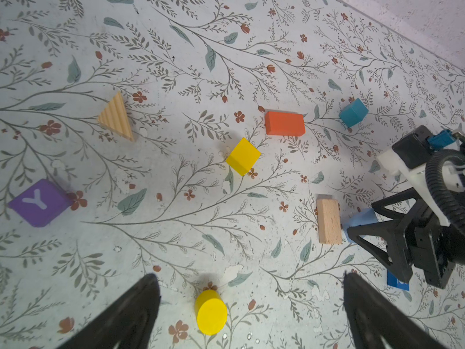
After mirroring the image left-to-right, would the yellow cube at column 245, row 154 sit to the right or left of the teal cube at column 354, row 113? right
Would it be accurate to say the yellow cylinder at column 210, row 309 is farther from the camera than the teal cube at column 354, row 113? no
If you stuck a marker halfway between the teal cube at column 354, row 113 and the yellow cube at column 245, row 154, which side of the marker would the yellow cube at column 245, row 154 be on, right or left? left
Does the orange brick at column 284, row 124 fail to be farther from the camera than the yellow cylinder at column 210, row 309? no
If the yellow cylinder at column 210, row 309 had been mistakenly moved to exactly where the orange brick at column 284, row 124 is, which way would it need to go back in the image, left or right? left
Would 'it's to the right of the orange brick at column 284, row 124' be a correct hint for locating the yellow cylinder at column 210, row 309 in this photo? no
